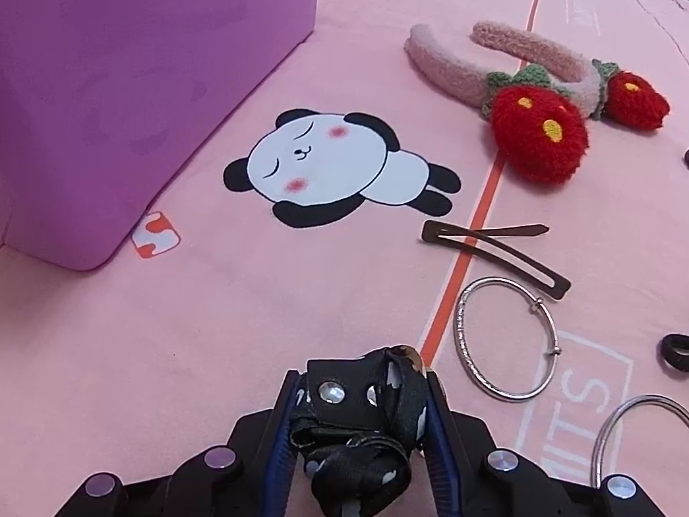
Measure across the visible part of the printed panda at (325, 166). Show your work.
Actual size ≈ 10.8 cm
Opposite edges: (223, 175), (422, 158)
Size in pixels = √((422 - 223)² + (175 - 158)²) = 200 px
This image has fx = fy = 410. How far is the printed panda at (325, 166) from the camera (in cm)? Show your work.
Depth = focal length × actual size / size in pixels = 410 × 10.8 / 200 = 22.1 cm
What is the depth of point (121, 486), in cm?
6.4
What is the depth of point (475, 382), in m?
0.146
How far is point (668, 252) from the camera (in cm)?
18.5
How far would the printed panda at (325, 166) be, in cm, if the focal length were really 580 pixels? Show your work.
Depth = focal length × actual size / size in pixels = 580 × 10.8 / 200 = 31.3 cm
